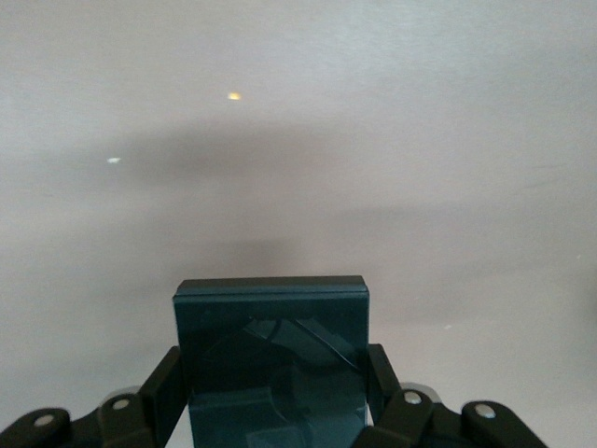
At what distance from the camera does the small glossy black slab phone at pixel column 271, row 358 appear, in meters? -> Roughly 0.134 m.
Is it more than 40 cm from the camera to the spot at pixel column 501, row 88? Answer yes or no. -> No.
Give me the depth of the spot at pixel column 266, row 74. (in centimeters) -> Roughly 20.4 cm.
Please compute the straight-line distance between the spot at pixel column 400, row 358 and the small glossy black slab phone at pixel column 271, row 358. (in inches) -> Roughly 6.5 in.
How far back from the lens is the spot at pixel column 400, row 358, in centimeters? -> Roughly 26.7 cm.
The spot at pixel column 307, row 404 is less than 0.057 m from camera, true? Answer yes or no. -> No.
